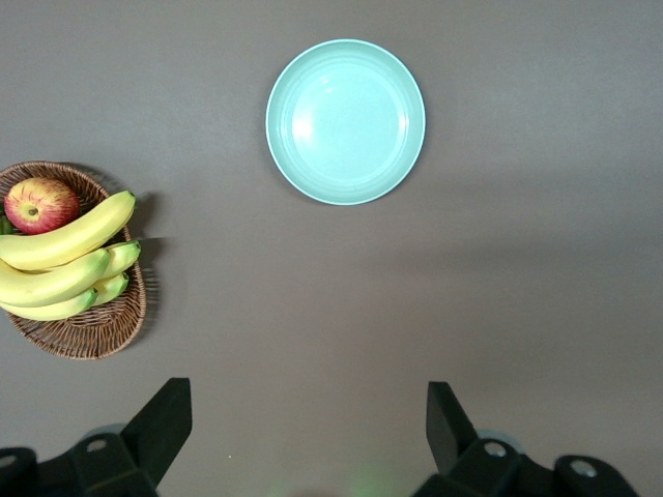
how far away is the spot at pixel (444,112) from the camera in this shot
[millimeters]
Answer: Roughly 518 millimeters from the viewpoint.
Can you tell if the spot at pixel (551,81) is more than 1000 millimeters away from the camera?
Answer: No
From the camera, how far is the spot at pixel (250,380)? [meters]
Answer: 0.614 meters or so.
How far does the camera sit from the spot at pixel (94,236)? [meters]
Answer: Its depth is about 0.482 meters.
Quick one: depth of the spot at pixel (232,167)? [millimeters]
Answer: Looks like 536 millimeters.
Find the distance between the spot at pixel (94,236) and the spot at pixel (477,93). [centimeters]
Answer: About 50.8 centimeters apart.
